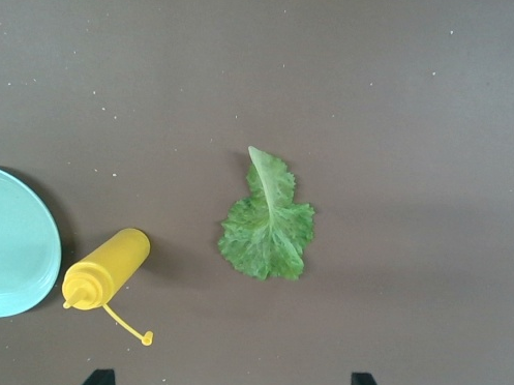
Is the yellow squeeze bottle at (x=96, y=277)'s pixel column index in the image lower than the green lettuce leaf's?
yes
If the yellow squeeze bottle at (x=96, y=277) and the green lettuce leaf swapped places, would the yellow squeeze bottle at (x=96, y=277) end up farther left in the picture?
no
